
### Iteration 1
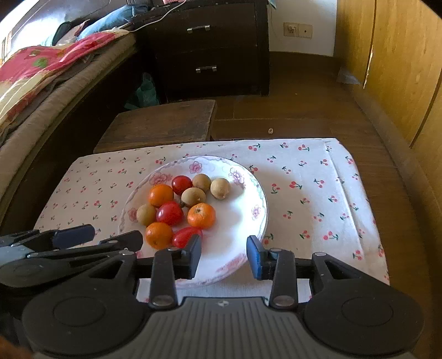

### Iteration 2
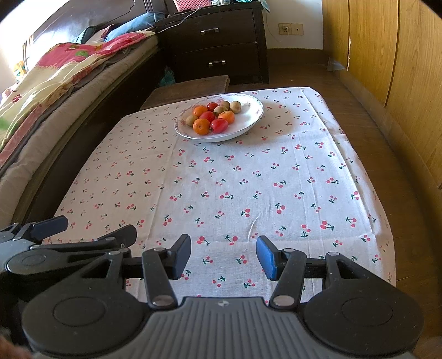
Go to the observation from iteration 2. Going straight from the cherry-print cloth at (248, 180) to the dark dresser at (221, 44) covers 954 mm.
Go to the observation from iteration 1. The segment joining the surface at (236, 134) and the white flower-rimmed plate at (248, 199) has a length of 547 mm.
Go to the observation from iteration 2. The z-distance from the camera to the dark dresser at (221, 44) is 889 mm.
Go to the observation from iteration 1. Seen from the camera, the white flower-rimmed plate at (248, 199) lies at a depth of 256 mm.
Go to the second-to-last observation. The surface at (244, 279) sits 214 mm from the camera.
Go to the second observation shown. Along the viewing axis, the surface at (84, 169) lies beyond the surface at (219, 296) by 210 mm.
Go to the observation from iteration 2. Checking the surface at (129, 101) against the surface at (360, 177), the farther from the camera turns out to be the surface at (129, 101).
